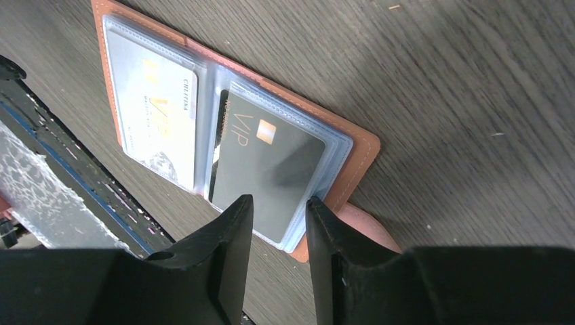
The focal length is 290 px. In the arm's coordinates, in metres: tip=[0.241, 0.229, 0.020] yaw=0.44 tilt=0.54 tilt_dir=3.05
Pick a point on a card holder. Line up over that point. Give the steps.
Card holder: pixel (344, 162)
Where the gripper would land: (282, 195)
Error right in the picture ≈ 0.029 m
Error up in the picture ≈ 0.028 m
Picture right, in the arm's axes = (cos(yaw), sin(yaw)) = (cos(0.44), sin(0.44)) = (0.905, 0.426)
Picture up, in the arm's axes = (-sin(yaw), cos(yaw)) = (-0.426, 0.905)
Move = error right × picture right + error up × picture up = 0.029 × (0.905, 0.426) + 0.028 × (-0.426, 0.905) = (0.014, 0.038) m
New position = tip + move = (0.241, 0.229) + (0.014, 0.038) = (0.255, 0.267) m
Length of the move = √(0.014² + 0.038²) = 0.040 m
Lined up to begin with (within 0.02 m)? 0.040 ≥ 0.02, so no
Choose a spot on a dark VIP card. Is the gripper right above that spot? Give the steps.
Dark VIP card: pixel (268, 154)
Where the gripper would land: (282, 195)
Error right in the picture ≈ -0.007 m
Error up in the picture ≈ 0.024 m
Picture right, in the arm's axes = (cos(yaw), sin(yaw)) = (cos(0.44), sin(0.44)) = (0.905, 0.426)
Picture up, in the arm's axes = (-sin(yaw), cos(yaw)) = (-0.426, 0.905)
Move = error right × picture right + error up × picture up = -0.007 × (0.905, 0.426) + 0.024 × (-0.426, 0.905) = (-0.017, 0.019) m
New position = tip + move = (0.241, 0.229) + (-0.017, 0.019) = (0.224, 0.248) m
Length of the move = √((-0.017)² + 0.019²) = 0.025 m
Lined up (within 0.02 m)? 0.025 ≥ 0.02, so no
